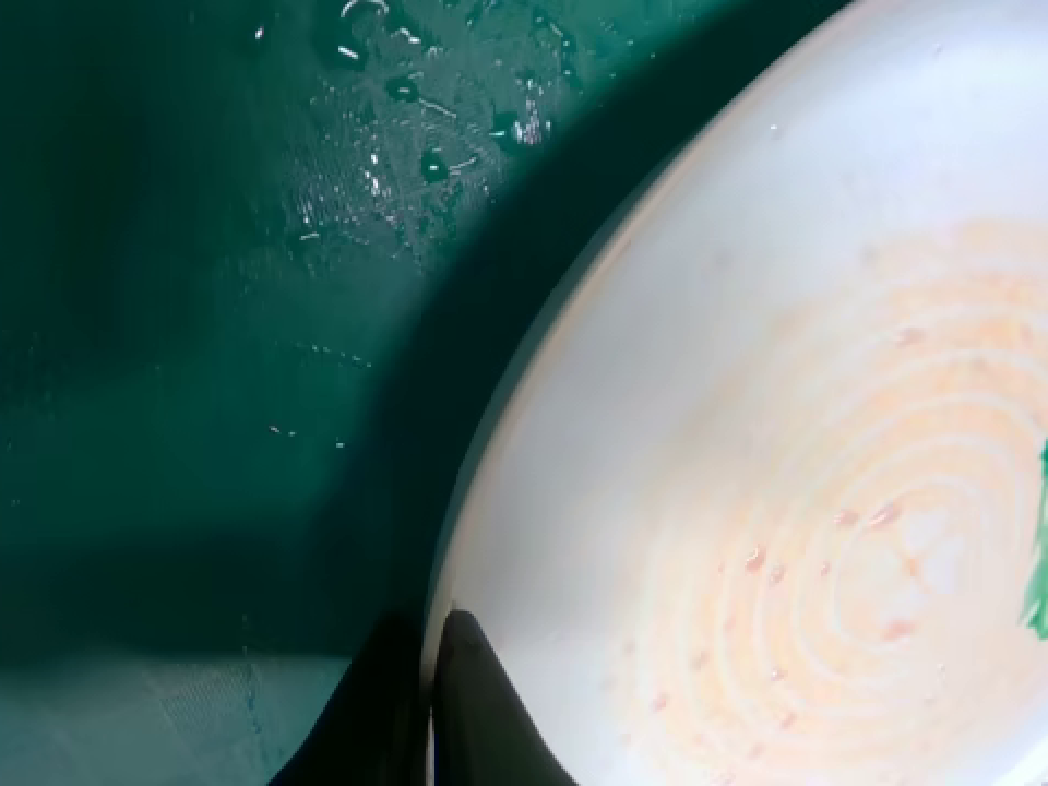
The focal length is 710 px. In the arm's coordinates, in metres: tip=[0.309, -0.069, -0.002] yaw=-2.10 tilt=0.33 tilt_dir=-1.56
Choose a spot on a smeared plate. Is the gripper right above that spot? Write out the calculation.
Smeared plate: at (739, 566)
Spot straight below the gripper: (415, 641)
Error right in the picture ≈ 0.050 m
Error up in the picture ≈ 0.005 m
Picture right, in the arm's axes = (cos(yaw), sin(yaw)) = (cos(-2.10), sin(-2.10)) = (-0.505, -0.863)
Picture up, in the arm's axes = (-sin(yaw), cos(yaw)) = (0.863, -0.505)
Move = error right × picture right + error up × picture up = 0.050 × (-0.505, -0.863) + 0.005 × (0.863, -0.505) = (-0.021, -0.046) m
Target = tip + move = (0.309, -0.069) + (-0.021, -0.046) = (0.288, -0.115) m
Distance to move = √((-0.021)² + (-0.046)²) = 0.051 m
Lined up (within 0.02 m)? 0.051 ≥ 0.02, so no
